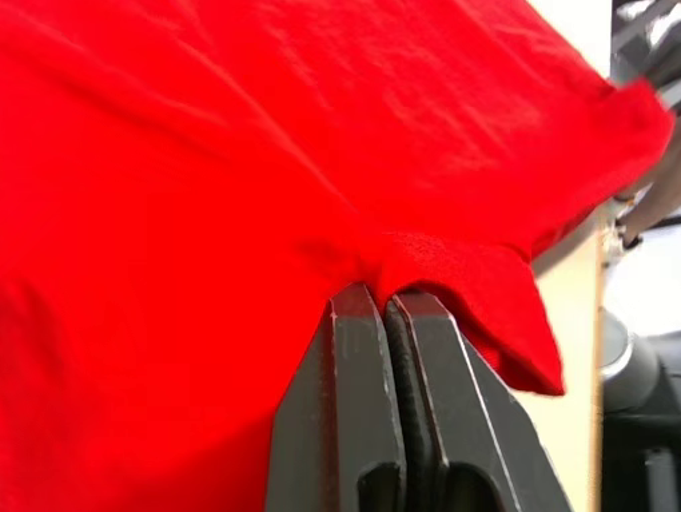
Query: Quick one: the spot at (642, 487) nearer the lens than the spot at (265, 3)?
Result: No.
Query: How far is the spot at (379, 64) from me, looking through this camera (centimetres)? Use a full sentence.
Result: The depth of the spot at (379, 64) is 24.4 centimetres.
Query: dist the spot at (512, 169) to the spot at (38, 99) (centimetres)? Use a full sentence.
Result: Between the spot at (512, 169) and the spot at (38, 99), the distance is 19.0 centimetres.
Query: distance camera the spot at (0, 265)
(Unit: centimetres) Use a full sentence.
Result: Relative to the camera, the spot at (0, 265) sits at a depth of 13.4 centimetres.
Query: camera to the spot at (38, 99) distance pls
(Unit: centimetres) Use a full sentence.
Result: Looking through the camera, the spot at (38, 99) is about 16.2 centimetres away.
